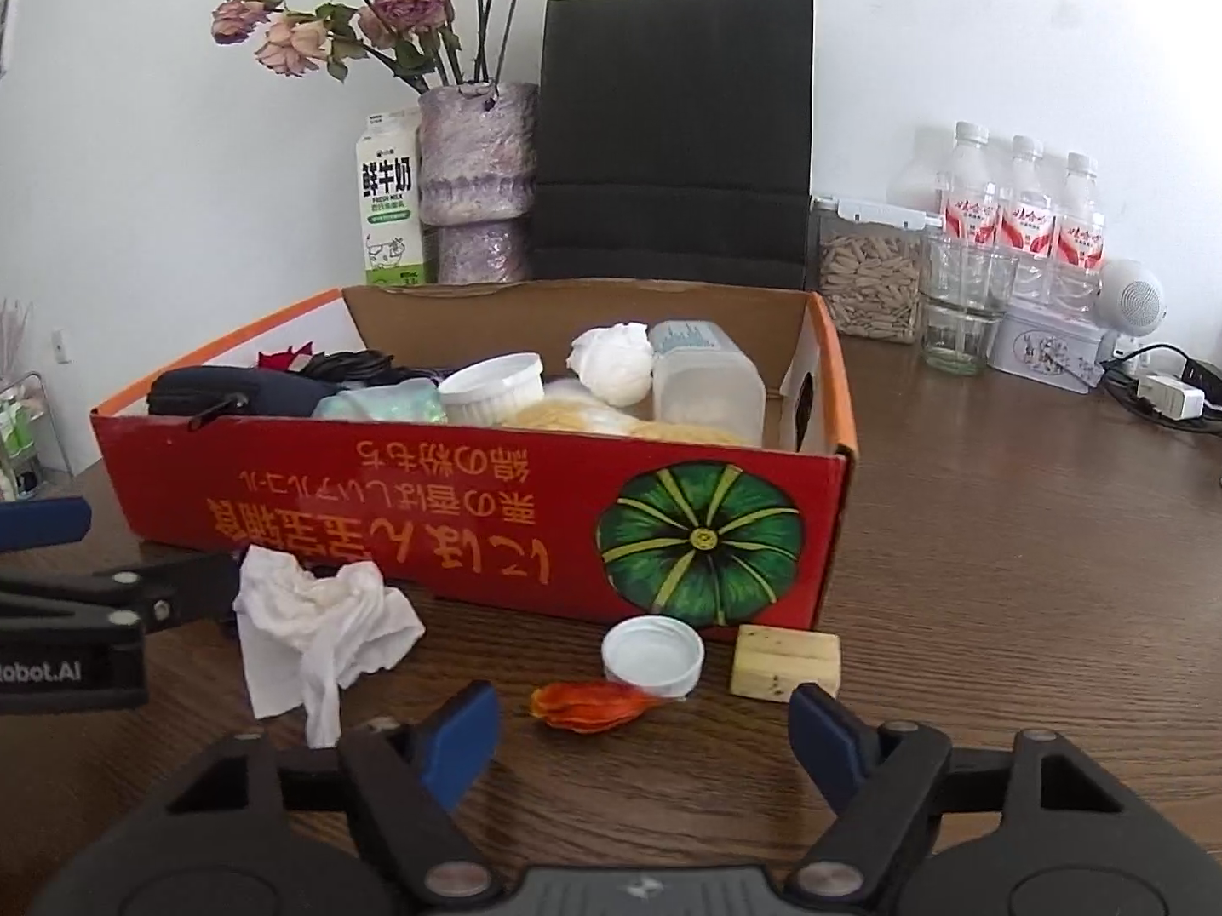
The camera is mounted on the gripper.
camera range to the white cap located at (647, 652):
188 mm.
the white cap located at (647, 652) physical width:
30 mm.
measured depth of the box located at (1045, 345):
452 mm.
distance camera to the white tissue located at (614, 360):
246 mm.
